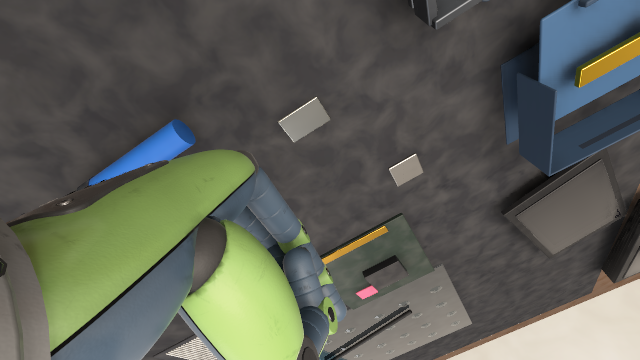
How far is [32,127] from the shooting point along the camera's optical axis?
302mm

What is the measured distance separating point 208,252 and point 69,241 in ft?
0.096

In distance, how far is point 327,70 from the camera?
33.4 cm

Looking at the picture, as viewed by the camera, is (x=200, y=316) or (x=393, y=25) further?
(x=393, y=25)

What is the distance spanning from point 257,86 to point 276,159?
0.108 metres

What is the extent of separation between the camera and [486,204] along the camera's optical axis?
591 millimetres

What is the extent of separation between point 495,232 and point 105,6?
0.797 metres

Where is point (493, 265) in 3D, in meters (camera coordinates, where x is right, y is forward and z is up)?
(0.490, 0.796, -0.242)

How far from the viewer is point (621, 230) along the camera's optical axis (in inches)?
34.08

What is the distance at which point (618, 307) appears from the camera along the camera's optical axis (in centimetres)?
165.0

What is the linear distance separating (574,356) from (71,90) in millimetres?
2438

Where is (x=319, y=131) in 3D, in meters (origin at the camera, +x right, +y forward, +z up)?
(-0.001, 0.385, 0.066)

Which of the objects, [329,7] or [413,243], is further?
[413,243]

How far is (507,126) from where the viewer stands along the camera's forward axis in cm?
45.5

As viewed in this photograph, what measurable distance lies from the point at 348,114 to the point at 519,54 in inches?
9.50

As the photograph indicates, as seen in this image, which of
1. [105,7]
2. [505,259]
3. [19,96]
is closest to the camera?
[105,7]

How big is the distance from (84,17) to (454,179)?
54.7cm

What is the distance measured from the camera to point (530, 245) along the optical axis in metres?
0.766

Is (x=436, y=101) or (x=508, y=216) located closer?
(x=436, y=101)

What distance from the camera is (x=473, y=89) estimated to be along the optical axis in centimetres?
39.8

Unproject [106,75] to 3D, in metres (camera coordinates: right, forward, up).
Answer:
(-0.217, 0.286, 0.106)

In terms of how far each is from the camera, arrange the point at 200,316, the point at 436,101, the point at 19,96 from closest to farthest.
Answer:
the point at 200,316, the point at 19,96, the point at 436,101

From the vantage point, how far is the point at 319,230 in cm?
52.2
